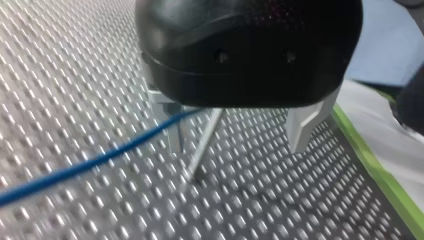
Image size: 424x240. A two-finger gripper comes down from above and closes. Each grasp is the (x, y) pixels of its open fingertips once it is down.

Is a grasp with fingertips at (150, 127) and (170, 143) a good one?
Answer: Yes

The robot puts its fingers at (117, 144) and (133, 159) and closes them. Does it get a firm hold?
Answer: Yes

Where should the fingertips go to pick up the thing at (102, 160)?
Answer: [[113, 142], [138, 162]]

